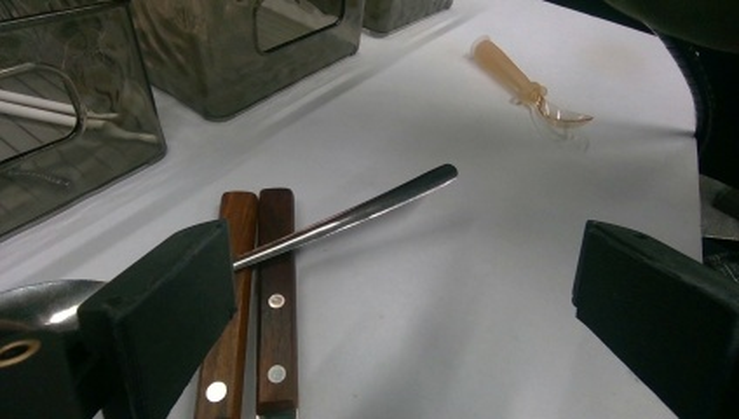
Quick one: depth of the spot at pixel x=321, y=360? That's 141 millimetres.
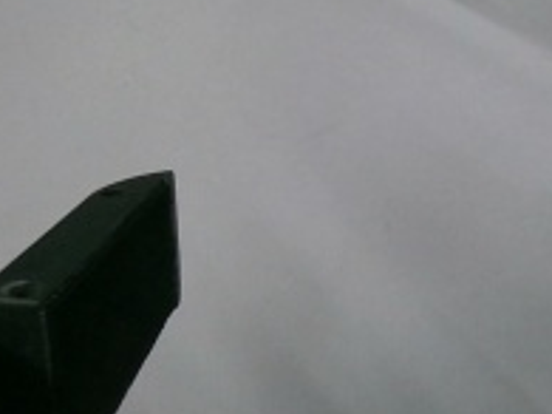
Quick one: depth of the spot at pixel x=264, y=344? That's 140 millimetres.
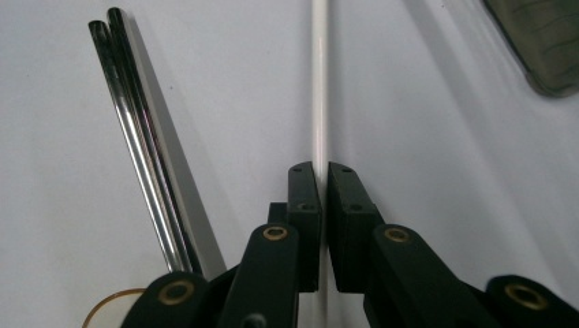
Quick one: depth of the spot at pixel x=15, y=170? That's 116 millimetres.
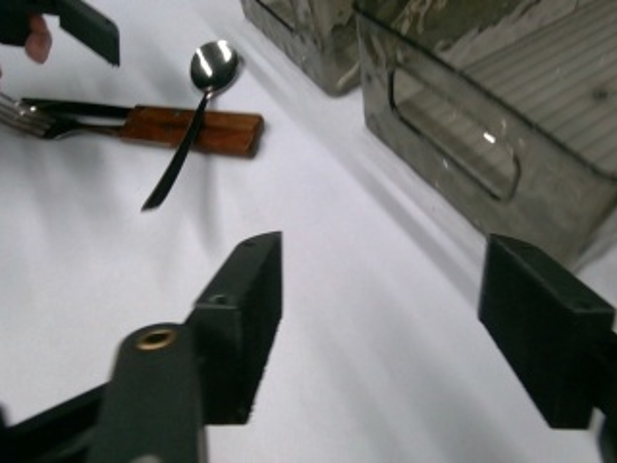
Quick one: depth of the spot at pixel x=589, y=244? That's 153 millimetres.
